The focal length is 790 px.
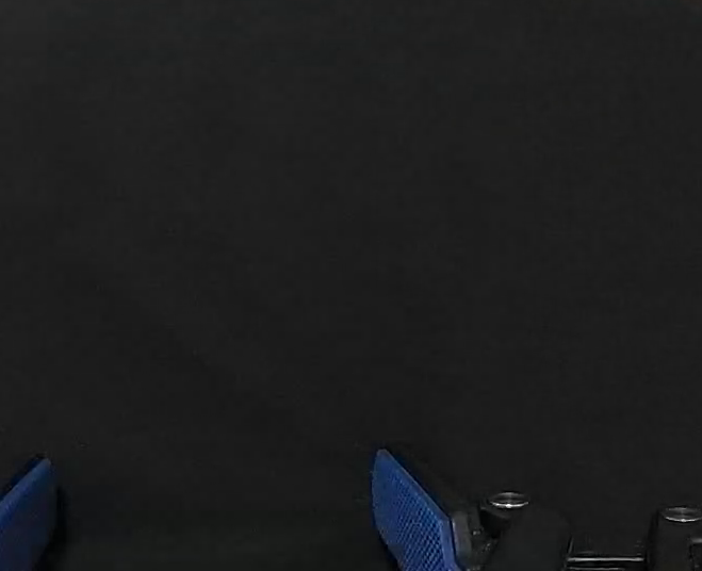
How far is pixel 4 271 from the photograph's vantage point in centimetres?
16.8

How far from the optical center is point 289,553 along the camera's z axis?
131 mm

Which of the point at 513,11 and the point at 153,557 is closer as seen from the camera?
the point at 153,557

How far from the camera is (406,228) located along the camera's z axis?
0.579 ft

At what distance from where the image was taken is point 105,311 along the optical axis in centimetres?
16.5

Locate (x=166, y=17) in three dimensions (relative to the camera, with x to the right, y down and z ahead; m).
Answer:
(-0.048, -0.072, 0.200)

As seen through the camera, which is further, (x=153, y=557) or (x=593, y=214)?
(x=593, y=214)

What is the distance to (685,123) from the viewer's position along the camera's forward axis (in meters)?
0.193

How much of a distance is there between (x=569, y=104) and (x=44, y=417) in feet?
0.474

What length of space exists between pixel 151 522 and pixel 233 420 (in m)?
0.029

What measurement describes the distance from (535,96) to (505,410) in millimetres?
82

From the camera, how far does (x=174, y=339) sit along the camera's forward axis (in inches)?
6.39

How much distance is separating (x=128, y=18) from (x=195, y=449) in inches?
4.73

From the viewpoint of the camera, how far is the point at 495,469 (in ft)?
0.503

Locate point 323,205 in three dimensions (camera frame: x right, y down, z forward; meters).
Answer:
(-0.006, -0.018, 0.178)

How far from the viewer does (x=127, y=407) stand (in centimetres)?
15.6
